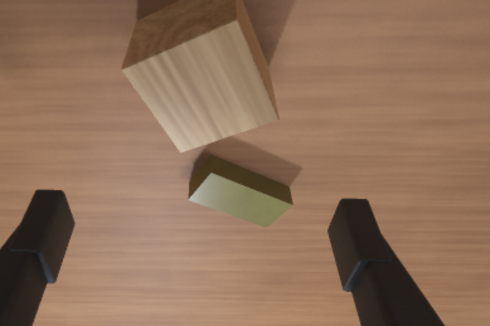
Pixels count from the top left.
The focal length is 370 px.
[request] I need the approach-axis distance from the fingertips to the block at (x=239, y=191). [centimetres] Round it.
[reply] 5 centimetres.
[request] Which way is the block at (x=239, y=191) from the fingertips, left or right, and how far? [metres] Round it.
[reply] It's 0.02 metres to the right.
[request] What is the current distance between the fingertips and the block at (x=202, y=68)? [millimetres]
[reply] Looks like 49 millimetres.
